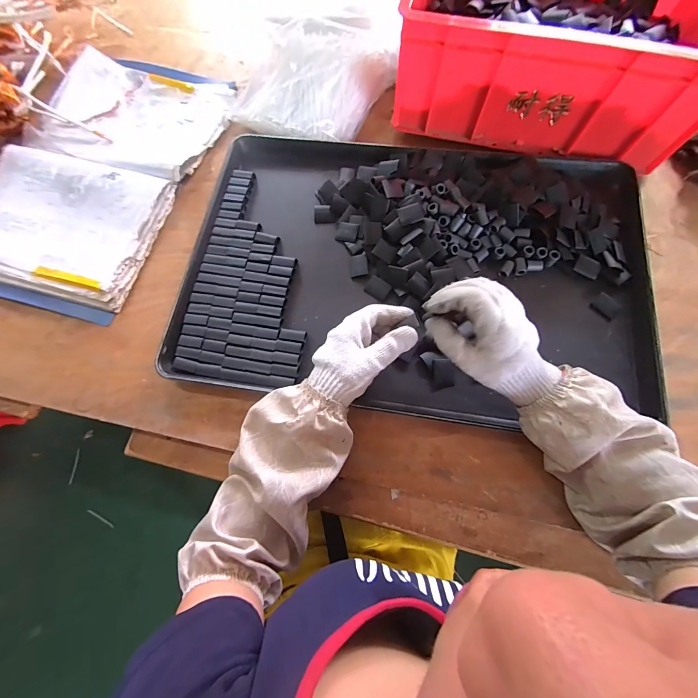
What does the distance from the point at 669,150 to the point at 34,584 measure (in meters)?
1.935

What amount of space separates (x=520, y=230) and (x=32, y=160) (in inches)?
29.96

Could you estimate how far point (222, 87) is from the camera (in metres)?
0.559

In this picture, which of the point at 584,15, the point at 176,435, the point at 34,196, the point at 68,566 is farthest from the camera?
the point at 68,566

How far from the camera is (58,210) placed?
0.495 m

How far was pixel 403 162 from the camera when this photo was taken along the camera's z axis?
1.549 feet

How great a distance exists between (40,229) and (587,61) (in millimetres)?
768

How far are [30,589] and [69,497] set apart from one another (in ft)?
0.979

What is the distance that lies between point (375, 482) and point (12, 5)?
931 mm

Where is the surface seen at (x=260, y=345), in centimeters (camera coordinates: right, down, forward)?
(-11.2, -0.5, 40.6)

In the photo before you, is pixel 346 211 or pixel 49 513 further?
pixel 49 513

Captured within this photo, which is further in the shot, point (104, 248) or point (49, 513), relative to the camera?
point (49, 513)

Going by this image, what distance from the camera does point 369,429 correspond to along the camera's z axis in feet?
1.241

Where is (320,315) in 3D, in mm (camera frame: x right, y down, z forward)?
(-39, -46, 431)

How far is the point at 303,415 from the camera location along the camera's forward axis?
1.007ft

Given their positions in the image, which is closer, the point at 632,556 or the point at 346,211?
the point at 632,556

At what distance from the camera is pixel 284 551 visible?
1.099 feet

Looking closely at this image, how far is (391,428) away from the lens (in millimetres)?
373

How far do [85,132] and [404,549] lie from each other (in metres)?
0.833

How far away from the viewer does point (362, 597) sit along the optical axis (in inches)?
9.91

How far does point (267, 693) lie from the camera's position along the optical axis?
0.550 feet

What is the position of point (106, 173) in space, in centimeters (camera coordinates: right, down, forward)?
(-37.0, -26.7, 48.5)

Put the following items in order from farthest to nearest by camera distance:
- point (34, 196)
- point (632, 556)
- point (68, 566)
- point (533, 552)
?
1. point (68, 566)
2. point (34, 196)
3. point (533, 552)
4. point (632, 556)
